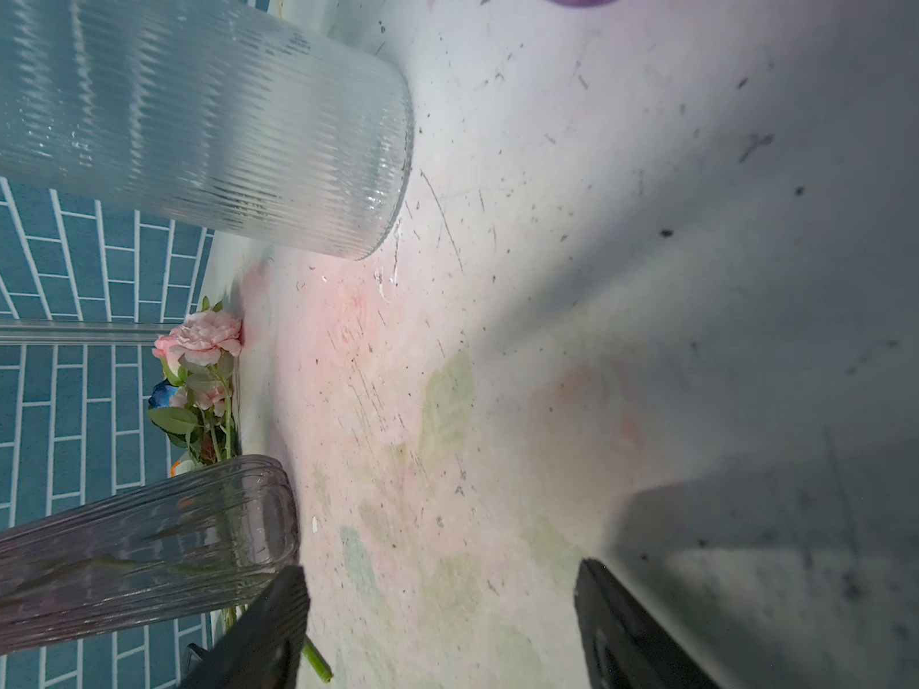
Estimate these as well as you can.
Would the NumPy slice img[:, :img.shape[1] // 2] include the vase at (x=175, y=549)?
yes
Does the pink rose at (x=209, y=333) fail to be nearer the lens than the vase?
yes
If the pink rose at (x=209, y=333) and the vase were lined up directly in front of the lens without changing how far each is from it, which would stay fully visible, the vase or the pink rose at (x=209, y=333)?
the vase
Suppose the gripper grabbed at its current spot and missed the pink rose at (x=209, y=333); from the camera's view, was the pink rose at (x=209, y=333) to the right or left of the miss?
left
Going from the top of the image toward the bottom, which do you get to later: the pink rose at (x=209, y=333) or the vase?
the vase
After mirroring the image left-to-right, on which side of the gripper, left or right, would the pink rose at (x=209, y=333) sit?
right
